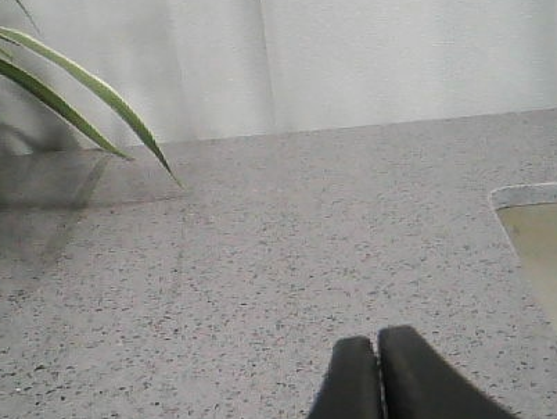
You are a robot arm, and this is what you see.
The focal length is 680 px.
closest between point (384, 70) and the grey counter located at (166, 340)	The grey counter located at (166, 340).
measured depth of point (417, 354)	97 millimetres.
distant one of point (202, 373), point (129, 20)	Point (129, 20).
